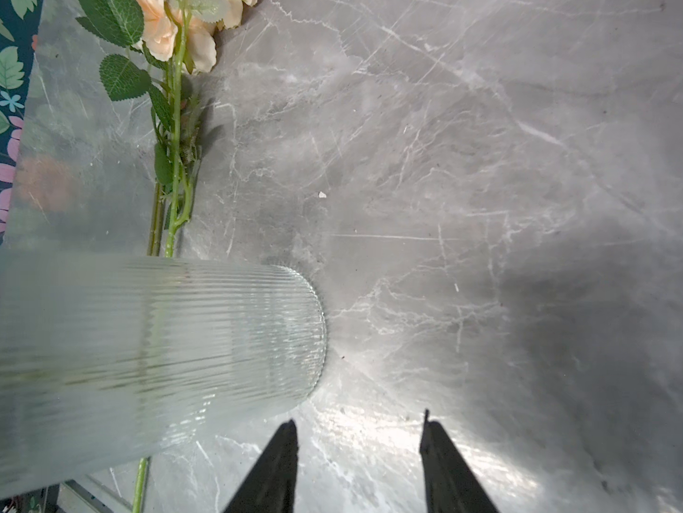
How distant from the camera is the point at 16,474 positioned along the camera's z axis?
0.328 ft

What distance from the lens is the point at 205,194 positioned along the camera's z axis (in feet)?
0.885

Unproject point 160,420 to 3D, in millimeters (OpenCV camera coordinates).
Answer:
(-70, 59, 125)

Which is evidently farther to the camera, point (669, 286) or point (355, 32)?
point (355, 32)

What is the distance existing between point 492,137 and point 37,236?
1.968ft

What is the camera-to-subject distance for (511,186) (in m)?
0.145

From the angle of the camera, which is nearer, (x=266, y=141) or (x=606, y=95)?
(x=606, y=95)

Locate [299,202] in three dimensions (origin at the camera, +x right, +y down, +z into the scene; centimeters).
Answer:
(-2.7, -3.4, 21.4)

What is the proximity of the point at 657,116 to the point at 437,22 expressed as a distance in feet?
0.378

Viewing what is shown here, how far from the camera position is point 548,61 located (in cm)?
14.2

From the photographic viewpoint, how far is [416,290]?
16.3cm

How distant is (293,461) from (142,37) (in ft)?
0.957

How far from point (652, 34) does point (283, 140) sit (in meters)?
0.199

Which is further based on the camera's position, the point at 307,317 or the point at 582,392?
the point at 307,317

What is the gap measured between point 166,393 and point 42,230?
0.497 meters

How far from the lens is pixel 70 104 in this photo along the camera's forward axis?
0.466 m

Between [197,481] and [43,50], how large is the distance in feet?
2.334

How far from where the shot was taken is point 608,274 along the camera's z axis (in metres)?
0.121

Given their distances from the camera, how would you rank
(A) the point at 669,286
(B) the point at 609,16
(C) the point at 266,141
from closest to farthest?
(A) the point at 669,286
(B) the point at 609,16
(C) the point at 266,141

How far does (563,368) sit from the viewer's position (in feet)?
0.413

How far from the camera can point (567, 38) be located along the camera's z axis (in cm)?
13.9

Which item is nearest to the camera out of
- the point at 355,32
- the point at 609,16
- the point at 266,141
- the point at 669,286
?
the point at 669,286

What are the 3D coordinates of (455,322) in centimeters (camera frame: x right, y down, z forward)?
(5.6, 3.0, 15.1)
